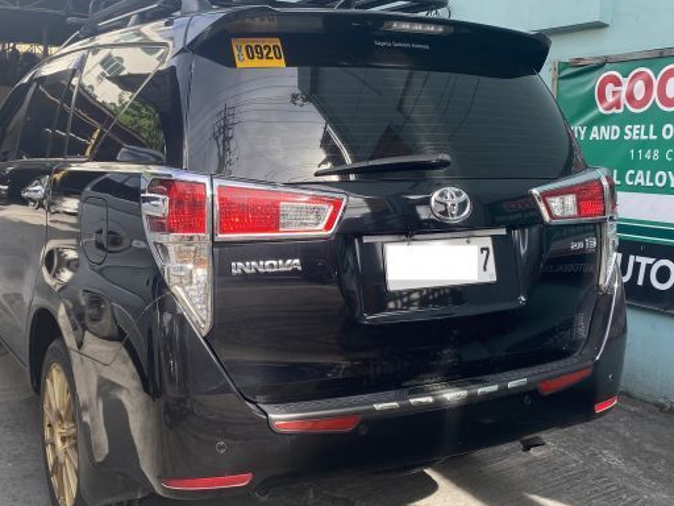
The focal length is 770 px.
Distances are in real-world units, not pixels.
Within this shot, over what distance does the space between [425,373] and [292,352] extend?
1.44 ft

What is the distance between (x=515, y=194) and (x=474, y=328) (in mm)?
452

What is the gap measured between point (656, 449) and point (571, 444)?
428 millimetres

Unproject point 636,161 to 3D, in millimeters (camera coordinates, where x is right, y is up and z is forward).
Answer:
(1708, 526, 4555)

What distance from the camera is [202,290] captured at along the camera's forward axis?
205 centimetres

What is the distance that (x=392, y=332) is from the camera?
2264mm

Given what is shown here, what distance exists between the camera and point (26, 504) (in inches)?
119

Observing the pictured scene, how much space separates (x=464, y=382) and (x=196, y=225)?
37.9 inches

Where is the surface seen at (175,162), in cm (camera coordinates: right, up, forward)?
(-45, 25, 214)

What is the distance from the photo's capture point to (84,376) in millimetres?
2452

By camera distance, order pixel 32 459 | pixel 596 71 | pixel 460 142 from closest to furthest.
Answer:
1. pixel 460 142
2. pixel 32 459
3. pixel 596 71

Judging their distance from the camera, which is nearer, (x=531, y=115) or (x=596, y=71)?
(x=531, y=115)

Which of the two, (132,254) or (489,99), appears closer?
(132,254)

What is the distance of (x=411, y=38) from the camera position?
2521 mm

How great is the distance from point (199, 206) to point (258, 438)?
65cm

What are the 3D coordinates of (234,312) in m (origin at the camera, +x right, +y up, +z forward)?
(-0.28, -0.16, 2.08)

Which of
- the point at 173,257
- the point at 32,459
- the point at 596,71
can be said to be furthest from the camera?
the point at 596,71

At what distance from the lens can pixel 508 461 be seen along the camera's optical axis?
3.62 metres

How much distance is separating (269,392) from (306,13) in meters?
1.14

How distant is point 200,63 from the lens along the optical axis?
7.40ft

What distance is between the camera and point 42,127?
3.37 meters

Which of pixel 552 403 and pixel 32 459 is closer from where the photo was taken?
pixel 552 403

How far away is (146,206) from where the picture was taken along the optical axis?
2102 millimetres
